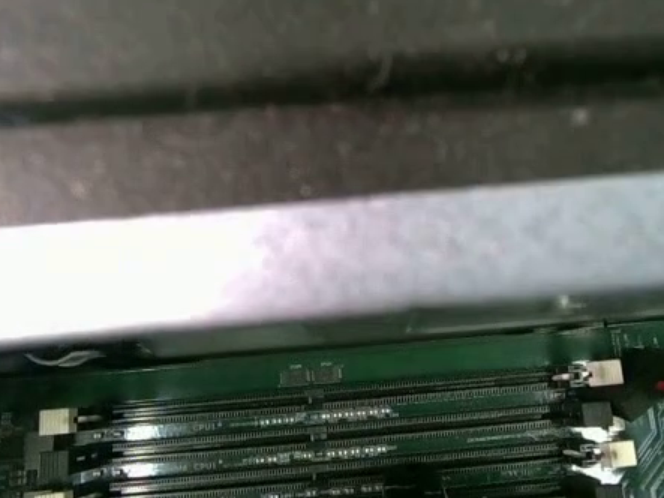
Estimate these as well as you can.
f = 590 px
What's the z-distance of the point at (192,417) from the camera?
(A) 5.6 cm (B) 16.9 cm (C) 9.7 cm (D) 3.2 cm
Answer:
(B) 16.9 cm
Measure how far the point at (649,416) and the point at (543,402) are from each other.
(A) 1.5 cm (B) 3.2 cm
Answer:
(B) 3.2 cm
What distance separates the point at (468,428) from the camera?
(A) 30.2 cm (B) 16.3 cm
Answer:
(B) 16.3 cm
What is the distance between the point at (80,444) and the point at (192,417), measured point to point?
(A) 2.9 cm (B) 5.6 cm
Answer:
(A) 2.9 cm
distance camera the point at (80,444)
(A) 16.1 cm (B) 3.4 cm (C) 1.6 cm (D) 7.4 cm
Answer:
(A) 16.1 cm
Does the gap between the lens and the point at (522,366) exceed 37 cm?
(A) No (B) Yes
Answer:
(A) No
